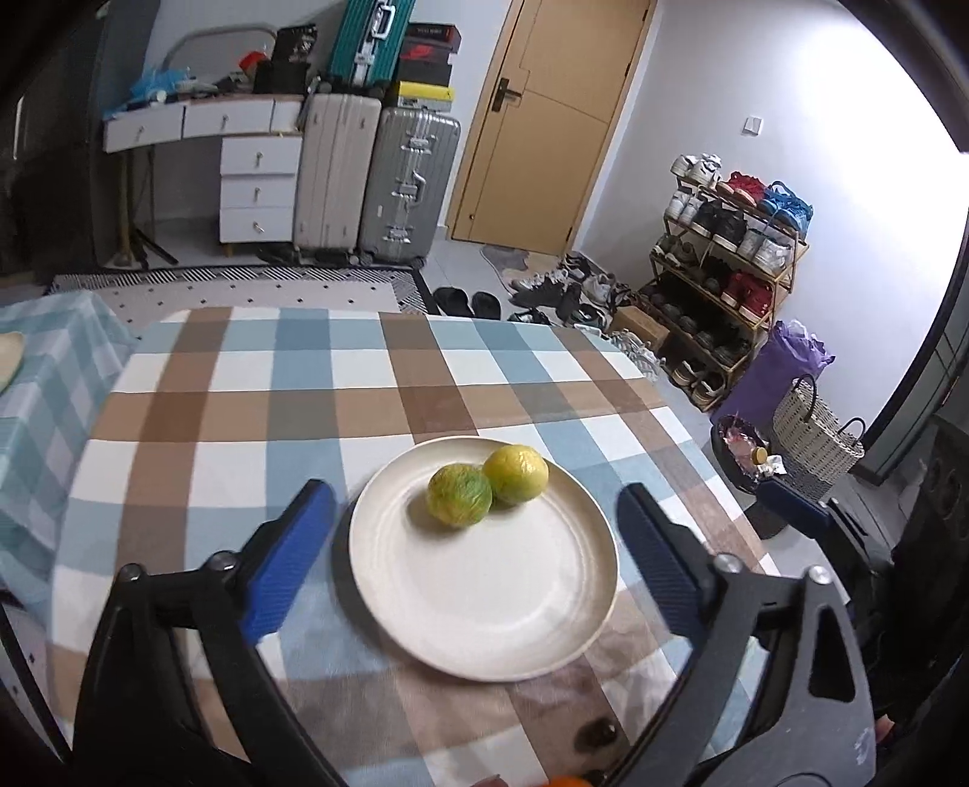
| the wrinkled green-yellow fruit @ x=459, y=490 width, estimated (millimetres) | 45 |
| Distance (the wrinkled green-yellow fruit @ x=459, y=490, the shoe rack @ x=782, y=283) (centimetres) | 162.0 |
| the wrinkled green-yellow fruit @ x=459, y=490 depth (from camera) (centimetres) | 24.4 |
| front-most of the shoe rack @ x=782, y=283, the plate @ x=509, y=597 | plate |
